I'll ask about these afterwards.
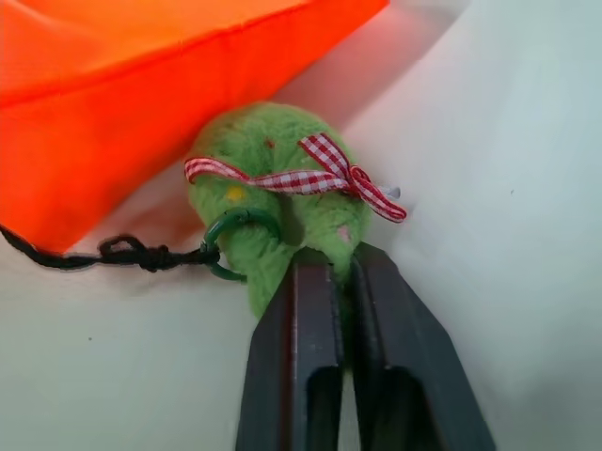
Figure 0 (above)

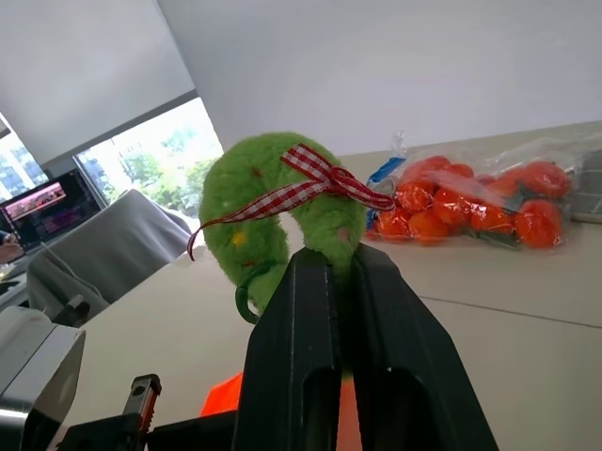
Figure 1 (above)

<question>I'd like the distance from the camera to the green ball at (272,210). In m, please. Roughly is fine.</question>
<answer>approx. 0.10 meters</answer>
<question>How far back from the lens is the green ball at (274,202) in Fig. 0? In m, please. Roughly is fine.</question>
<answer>approx. 0.10 meters</answer>
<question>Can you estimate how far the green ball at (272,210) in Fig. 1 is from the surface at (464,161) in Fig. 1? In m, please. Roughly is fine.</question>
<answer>approx. 0.41 meters</answer>
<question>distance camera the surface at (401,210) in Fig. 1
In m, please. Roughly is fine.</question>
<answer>approx. 0.43 meters</answer>
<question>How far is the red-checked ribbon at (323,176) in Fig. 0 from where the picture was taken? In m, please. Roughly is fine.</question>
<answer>approx. 0.09 meters</answer>
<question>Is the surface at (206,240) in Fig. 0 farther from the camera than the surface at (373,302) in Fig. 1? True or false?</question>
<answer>true</answer>
